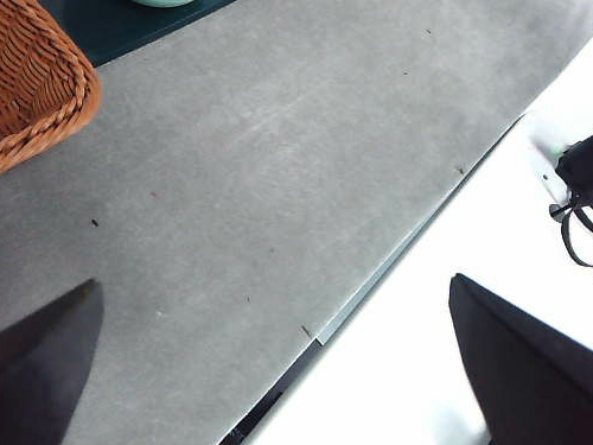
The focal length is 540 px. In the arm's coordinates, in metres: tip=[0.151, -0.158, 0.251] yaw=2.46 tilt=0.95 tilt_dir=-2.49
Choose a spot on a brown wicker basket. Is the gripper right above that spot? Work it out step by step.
Brown wicker basket: at (12, 87)
Where the gripper would land: (152, 416)
Error right in the image ≈ -0.116 m
Error up in the image ≈ 0.188 m
Image right, in the arm's axes = (cos(yaw), sin(yaw)) = (cos(2.46), sin(2.46)) = (-0.777, 0.630)
Image up, in the arm's axes = (-sin(yaw), cos(yaw)) = (-0.630, -0.777)
Move = error right * image right + error up * image up = -0.116 * (-0.777, 0.630) + 0.188 * (-0.630, -0.777) = (-0.028, -0.219) m
New position = tip + move = (0.151, -0.158) + (-0.028, -0.219) = (0.123, -0.377) m
Length of the move = sqrt((-0.028)^2 + (-0.219)^2) = 0.221 m
Lined up (within 0.02 m)? 0.221 >= 0.02, so no
